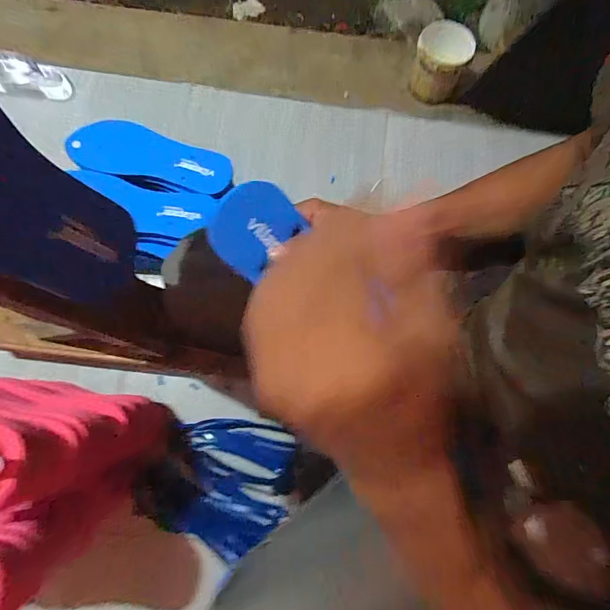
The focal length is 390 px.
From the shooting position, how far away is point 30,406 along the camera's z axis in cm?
45.8

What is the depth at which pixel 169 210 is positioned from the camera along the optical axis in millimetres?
587

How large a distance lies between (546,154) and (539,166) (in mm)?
21

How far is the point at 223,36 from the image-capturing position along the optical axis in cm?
91.6

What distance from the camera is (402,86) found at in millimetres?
973

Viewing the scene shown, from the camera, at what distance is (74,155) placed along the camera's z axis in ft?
1.995

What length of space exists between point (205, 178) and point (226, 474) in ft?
1.507

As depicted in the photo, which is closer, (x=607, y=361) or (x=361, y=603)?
(x=607, y=361)

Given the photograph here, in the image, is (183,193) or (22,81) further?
(22,81)

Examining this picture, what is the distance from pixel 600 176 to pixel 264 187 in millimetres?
239

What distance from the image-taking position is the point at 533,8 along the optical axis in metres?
1.015

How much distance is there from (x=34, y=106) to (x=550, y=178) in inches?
32.27

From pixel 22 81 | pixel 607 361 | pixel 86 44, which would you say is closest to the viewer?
pixel 607 361

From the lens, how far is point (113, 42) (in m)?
0.953

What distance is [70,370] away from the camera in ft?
2.203

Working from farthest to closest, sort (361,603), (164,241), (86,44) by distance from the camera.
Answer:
(86,44) > (164,241) > (361,603)

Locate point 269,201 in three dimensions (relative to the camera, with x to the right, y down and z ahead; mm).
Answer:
(-29, -86, 323)

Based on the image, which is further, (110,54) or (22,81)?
(110,54)

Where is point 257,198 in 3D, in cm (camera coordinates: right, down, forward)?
(-3.8, -8.8, 31.8)

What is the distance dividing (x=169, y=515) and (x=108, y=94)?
28.62 inches

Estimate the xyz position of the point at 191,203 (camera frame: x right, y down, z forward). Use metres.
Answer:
(-0.170, -0.154, 0.591)

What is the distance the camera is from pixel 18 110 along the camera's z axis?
694 millimetres

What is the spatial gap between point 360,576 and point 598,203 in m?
0.327
